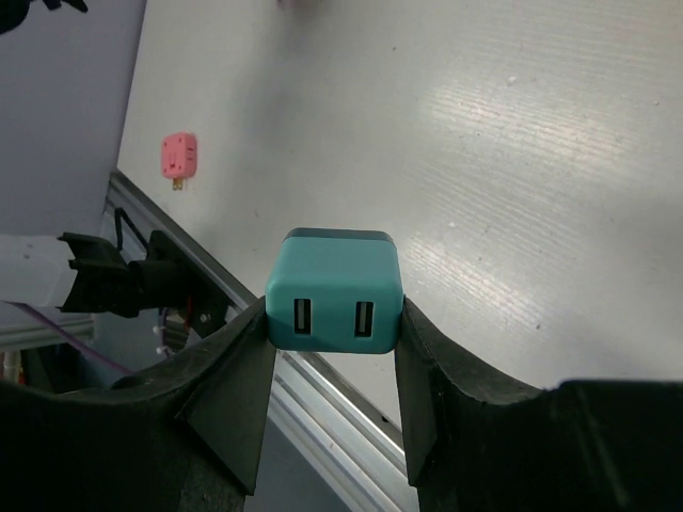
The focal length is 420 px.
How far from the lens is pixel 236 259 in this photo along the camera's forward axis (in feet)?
1.62

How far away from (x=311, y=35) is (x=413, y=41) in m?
0.12

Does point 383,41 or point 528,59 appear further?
point 383,41

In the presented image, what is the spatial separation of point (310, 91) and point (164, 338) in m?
0.40

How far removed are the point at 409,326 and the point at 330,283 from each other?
26 mm

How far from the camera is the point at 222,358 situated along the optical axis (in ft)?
0.30

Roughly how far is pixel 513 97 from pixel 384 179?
4.61 inches

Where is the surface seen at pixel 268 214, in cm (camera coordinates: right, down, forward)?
(-8.8, -4.2, 45.5)

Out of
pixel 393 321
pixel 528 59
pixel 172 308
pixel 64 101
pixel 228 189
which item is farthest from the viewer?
pixel 64 101

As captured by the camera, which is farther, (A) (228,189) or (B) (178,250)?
(B) (178,250)

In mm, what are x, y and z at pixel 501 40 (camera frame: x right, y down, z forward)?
(105, -149, 289)

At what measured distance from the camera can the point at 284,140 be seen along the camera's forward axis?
436 mm

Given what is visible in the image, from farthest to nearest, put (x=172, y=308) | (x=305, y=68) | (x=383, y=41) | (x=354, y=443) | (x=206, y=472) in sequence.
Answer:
1. (x=172, y=308)
2. (x=305, y=68)
3. (x=354, y=443)
4. (x=383, y=41)
5. (x=206, y=472)

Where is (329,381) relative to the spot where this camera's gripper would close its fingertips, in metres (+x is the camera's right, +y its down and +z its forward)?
(-0.014, 0.103, 0.250)

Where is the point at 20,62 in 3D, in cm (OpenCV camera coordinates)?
(-45.3, -26.4, 57.2)

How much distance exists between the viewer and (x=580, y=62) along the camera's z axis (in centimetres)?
25.8

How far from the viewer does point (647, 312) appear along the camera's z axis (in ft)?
0.78

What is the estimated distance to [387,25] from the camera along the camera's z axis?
0.35m

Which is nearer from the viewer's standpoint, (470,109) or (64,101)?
(470,109)

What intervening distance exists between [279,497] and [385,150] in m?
0.38

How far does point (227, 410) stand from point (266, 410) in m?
0.04

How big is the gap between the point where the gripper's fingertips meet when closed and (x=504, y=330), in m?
0.18

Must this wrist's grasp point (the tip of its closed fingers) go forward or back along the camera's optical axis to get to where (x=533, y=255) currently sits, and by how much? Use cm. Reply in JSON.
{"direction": "forward", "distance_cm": 12.9}

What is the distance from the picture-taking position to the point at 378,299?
122mm

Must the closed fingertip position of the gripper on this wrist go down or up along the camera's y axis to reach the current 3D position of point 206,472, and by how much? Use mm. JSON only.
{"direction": "down", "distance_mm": 22}

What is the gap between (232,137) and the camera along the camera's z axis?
0.50 m

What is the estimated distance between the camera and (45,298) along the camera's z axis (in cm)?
41.5
